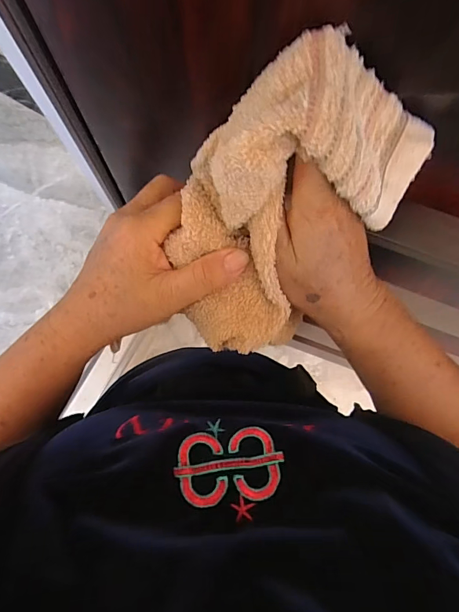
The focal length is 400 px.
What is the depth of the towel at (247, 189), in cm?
23.6
